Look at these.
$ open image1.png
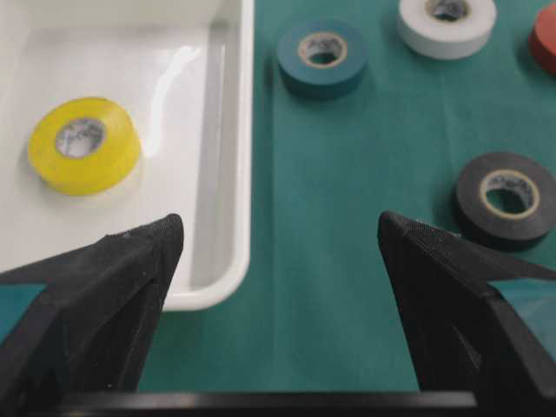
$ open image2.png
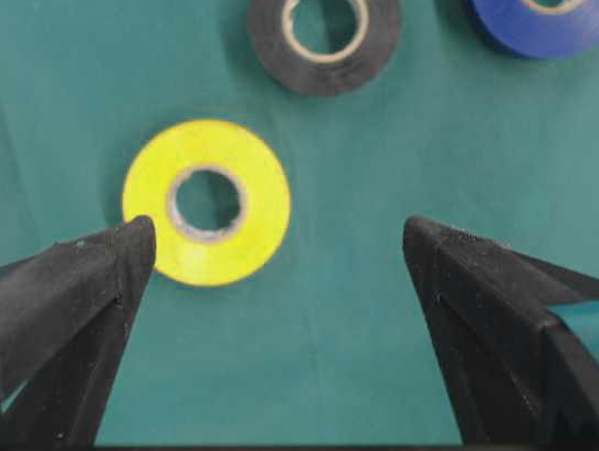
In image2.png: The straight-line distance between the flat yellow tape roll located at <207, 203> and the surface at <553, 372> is 25.1 centimeters.
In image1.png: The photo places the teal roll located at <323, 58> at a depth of 44.6 centimeters.
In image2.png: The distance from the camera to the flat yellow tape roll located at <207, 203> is 33.2 centimeters.
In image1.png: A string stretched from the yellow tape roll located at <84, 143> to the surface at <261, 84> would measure 14.3 centimeters.
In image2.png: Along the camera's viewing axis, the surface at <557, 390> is 9.5 centimeters out.
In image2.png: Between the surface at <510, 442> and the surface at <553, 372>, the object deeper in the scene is the surface at <510, 442>.
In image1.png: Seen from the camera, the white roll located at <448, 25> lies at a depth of 43.4 centimeters.
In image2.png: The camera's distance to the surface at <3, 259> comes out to 33.1 centimeters.
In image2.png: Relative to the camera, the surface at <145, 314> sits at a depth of 34.0 centimeters.
